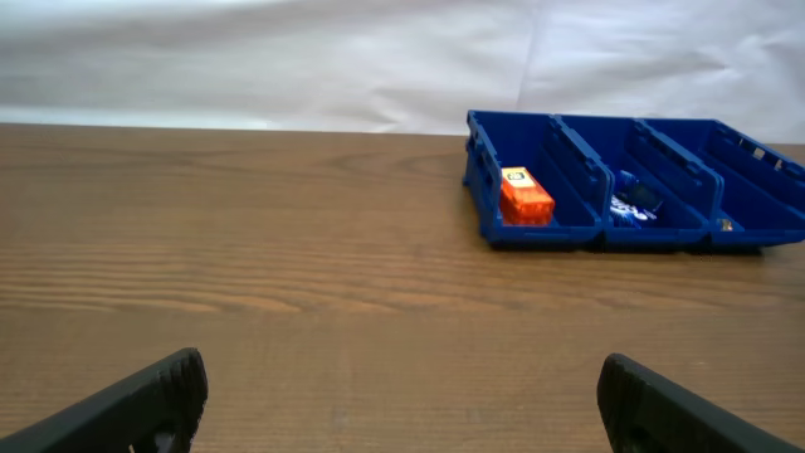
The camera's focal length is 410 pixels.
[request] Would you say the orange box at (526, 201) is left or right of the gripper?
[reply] Right
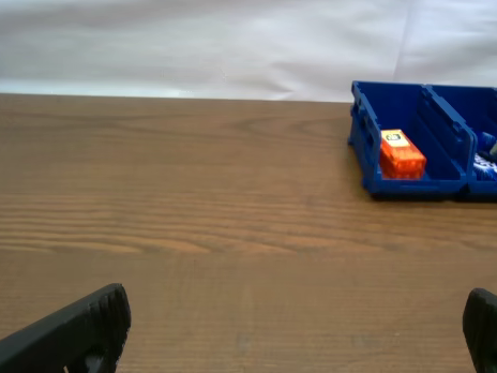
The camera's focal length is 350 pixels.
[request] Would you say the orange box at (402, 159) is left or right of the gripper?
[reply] Right
